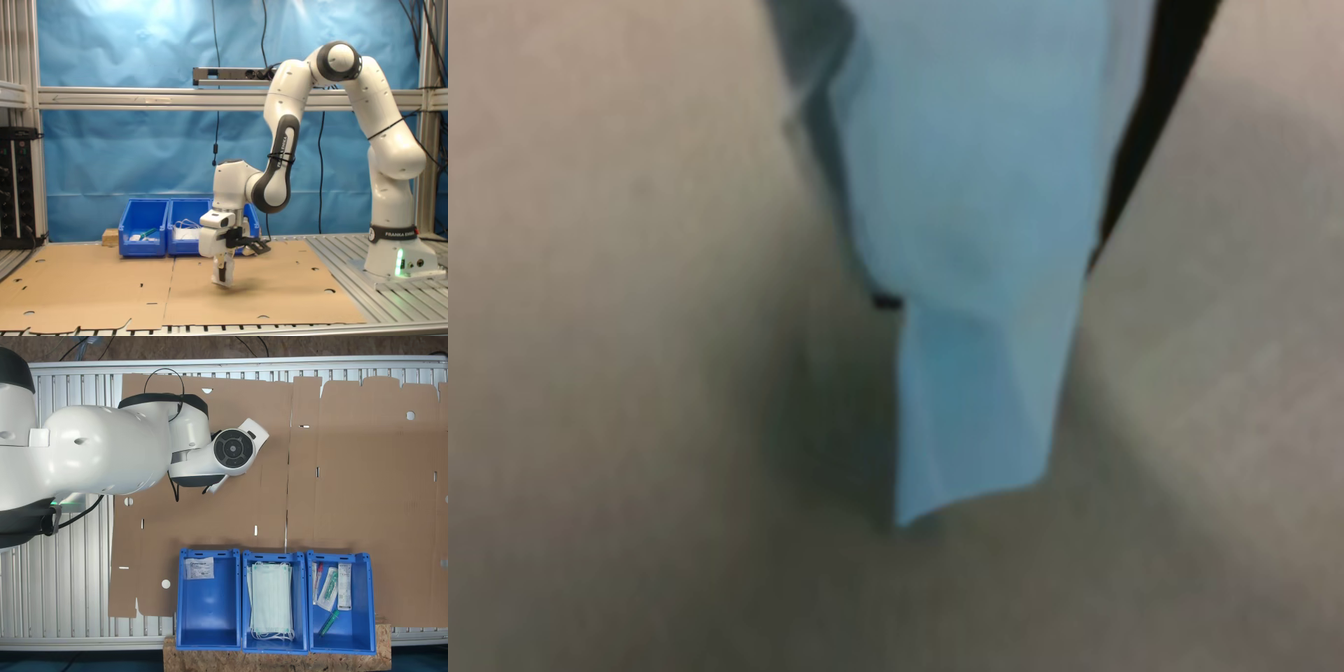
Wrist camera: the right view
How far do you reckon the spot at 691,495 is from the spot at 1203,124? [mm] 70mm
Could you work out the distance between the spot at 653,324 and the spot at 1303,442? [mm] 67mm
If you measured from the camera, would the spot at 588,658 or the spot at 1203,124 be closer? The spot at 588,658
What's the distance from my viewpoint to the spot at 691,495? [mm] 119mm
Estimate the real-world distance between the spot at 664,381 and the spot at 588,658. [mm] 28mm
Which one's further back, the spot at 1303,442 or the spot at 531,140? The spot at 531,140
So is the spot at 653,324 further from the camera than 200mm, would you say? No
